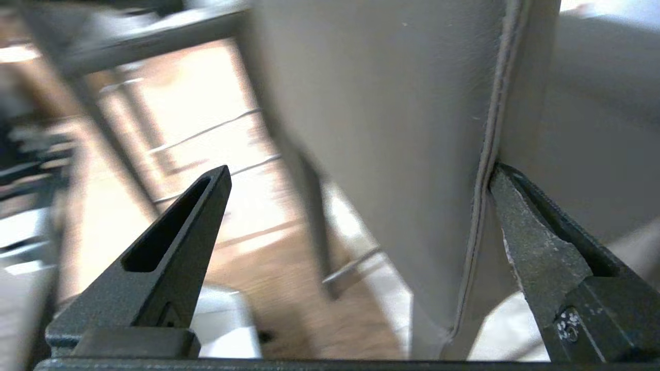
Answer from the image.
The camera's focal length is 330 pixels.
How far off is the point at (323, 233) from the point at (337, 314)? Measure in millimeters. Approximately 198 millimeters.
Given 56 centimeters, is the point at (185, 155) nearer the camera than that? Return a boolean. false
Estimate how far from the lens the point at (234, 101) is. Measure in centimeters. It's roughly 160.7 centimeters from the lens.
